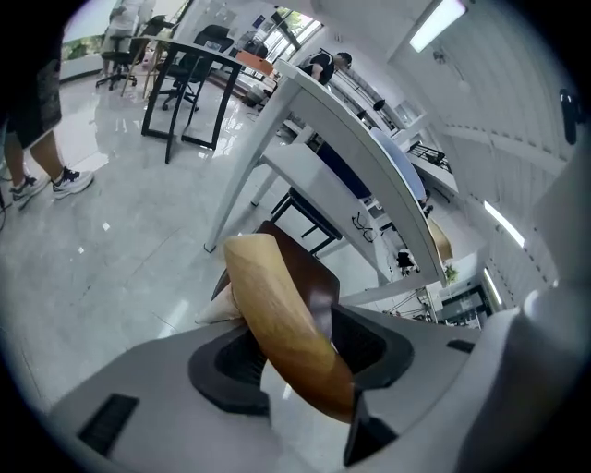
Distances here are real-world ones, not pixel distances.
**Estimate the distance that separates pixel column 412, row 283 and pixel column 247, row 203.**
Somewhere around 1.066 m.

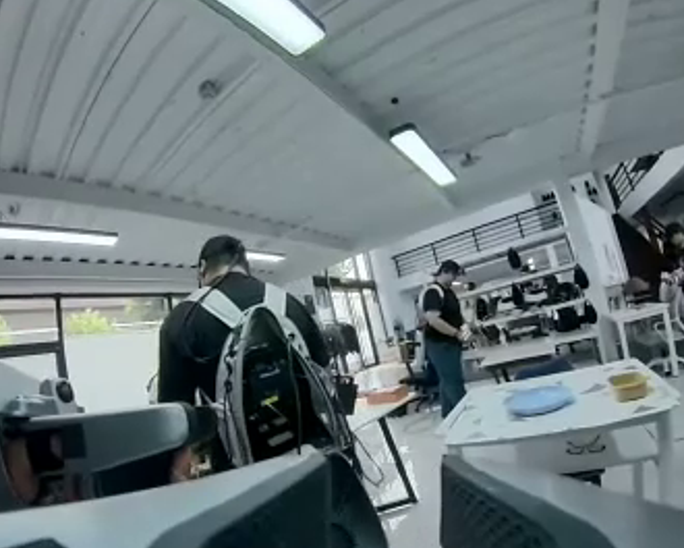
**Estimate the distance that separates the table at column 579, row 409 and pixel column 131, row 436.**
Somewhere around 1.077 m.

